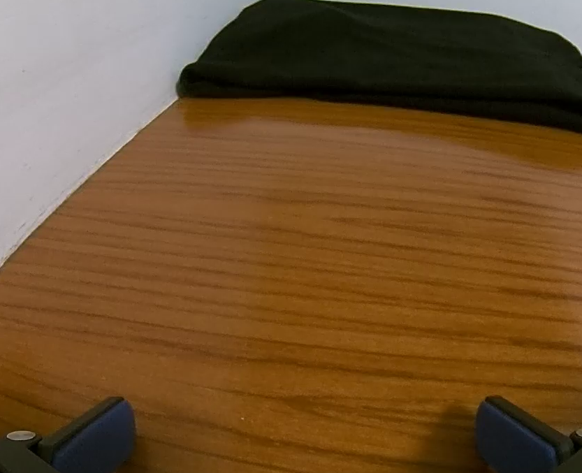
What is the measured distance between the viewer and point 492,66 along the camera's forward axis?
40.7 cm

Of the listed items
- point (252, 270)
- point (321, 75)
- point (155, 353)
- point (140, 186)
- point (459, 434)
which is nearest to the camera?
point (459, 434)

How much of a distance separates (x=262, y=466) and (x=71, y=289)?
0.11 meters

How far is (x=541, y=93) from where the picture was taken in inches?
14.37

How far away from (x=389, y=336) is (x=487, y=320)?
4.0cm

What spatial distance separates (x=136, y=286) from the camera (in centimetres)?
20.3

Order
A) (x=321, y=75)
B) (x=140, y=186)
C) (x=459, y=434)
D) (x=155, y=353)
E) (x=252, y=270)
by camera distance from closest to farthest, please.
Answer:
(x=459, y=434) < (x=155, y=353) < (x=252, y=270) < (x=140, y=186) < (x=321, y=75)

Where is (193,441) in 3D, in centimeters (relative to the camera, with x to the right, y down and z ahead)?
(-2.9, 6.0, 14.4)

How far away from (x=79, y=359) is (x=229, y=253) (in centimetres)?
7.9

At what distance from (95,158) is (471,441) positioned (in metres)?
0.26

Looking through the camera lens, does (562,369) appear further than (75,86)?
No

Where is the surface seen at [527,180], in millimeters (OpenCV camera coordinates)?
(138, -34, 286)

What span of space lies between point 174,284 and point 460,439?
0.12m

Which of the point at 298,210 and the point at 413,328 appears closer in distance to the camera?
the point at 413,328

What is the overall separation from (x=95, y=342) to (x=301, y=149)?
0.18 meters

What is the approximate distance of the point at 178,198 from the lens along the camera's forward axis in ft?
0.86

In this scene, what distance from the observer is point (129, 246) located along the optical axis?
226mm

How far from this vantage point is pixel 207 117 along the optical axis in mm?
356

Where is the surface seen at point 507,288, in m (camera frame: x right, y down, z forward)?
(0.089, 0.021, 0.202)

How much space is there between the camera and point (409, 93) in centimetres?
37.7

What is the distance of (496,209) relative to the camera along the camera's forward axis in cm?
25.6

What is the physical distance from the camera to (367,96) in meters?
0.38

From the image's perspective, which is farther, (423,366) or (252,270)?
(252,270)
